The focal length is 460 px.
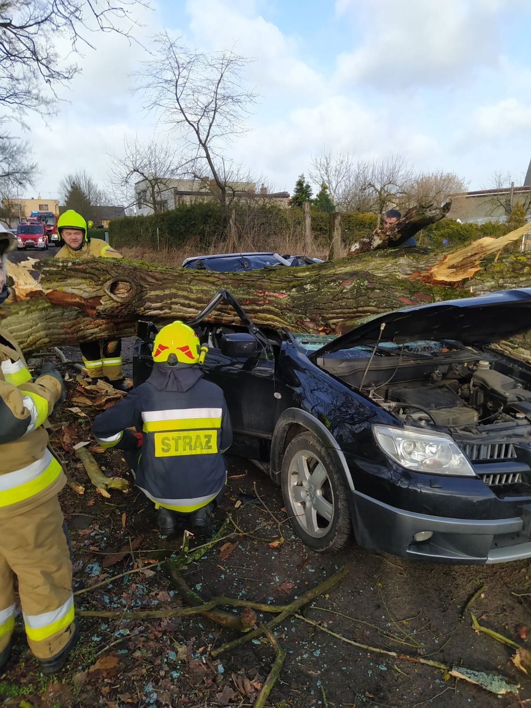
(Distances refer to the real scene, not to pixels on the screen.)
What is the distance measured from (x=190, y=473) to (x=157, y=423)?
36cm

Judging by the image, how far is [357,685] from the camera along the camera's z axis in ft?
6.50

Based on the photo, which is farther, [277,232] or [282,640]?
[277,232]

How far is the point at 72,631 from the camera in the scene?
82.4 inches

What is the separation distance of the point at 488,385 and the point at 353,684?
196 cm

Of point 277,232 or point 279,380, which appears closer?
point 279,380

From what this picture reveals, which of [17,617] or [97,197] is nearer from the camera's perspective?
[17,617]

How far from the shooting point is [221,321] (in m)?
4.77

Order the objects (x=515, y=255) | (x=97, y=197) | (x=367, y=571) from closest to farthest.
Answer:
(x=367, y=571) → (x=515, y=255) → (x=97, y=197)

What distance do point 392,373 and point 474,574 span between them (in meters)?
1.33

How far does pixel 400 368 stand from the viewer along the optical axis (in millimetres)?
3318

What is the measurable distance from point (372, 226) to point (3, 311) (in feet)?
64.6

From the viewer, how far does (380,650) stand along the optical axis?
215 centimetres

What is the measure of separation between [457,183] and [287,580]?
31.0 metres

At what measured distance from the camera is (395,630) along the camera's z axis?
2.28 metres

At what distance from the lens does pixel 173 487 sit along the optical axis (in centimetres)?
276

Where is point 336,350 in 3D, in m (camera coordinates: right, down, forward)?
(0.46, -0.02, 3.01)

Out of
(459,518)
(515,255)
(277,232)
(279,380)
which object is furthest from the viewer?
(277,232)

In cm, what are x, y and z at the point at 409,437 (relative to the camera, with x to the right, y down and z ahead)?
(71, 41, 228)

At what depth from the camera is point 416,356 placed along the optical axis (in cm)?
342

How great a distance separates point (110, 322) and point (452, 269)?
3.47 m

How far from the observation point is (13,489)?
1.81 meters

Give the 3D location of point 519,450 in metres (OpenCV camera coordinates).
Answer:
(1.31, 0.50, 2.39)
